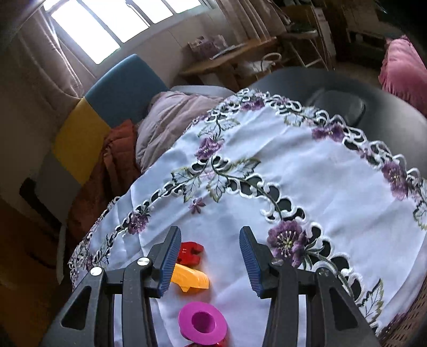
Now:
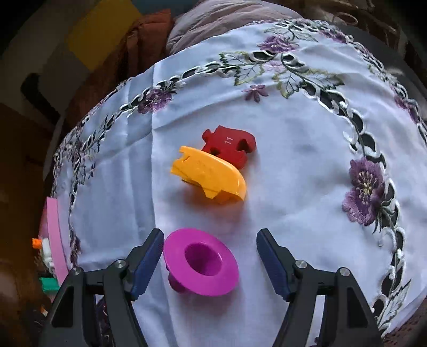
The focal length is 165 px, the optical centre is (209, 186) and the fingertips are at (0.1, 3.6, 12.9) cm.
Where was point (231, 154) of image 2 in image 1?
[188, 259]
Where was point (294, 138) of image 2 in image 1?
[226, 231]
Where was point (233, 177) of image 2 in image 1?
[194, 277]
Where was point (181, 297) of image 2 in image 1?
out of view
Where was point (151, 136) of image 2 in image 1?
[142, 252]
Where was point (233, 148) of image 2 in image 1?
[188, 255]
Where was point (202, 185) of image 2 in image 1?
[179, 285]
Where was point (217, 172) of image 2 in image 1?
[185, 275]
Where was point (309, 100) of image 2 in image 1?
[233, 195]
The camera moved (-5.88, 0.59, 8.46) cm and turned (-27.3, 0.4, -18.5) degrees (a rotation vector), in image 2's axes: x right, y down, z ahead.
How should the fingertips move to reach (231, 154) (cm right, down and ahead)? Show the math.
In image 1: (188, 259)
Lens distortion: too large to triangulate
Estimated depth ≈ 12.9 cm
Right of the camera = (x − centre x) × depth ÷ focal length = (231 − 209) × 12.9 ÷ 165 = 1.7 cm
Down from the camera = (y − centre y) × depth ÷ focal length = (154 − 186) × 12.9 ÷ 165 = -2.5 cm
From the fingertips = (right, down, depth) − fingertips = (1.7, -2.5, 12.9) − (0.1, 3.6, 12.9) = (1.6, -6.1, 0.0) cm
Is that point where the fingertips would close? no
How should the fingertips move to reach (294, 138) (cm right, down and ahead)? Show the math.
In image 1: (226, 231)
Lens distortion: too large to triangulate
Estimated depth ≈ 12.6 cm
Right of the camera ≈ 7.4 cm
Down from the camera ≈ -4.2 cm
From the fingertips = (right, down, depth) − fingertips = (7.4, -4.2, 12.6) − (0.1, 3.6, 12.9) = (7.3, -7.8, -0.3) cm
Is that point where the fingertips would close? no
